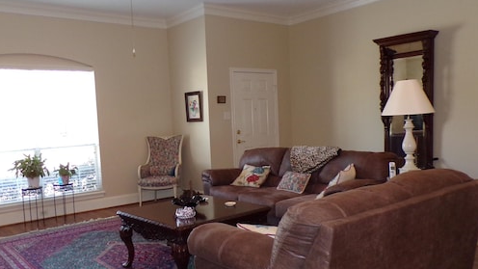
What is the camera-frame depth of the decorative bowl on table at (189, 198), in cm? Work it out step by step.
Edge pixels: (172, 198), (206, 199)
Physical size parallel to the image plane ≈ 26.5 cm
Size in pixels = sqrt((206 - 172)^2 + (199 - 198)^2) = 34 px
Focal length ≈ 400 px
Distance = focal length * physical size / size in pixels = 400 * 26.5 / 34 = 311.8 cm
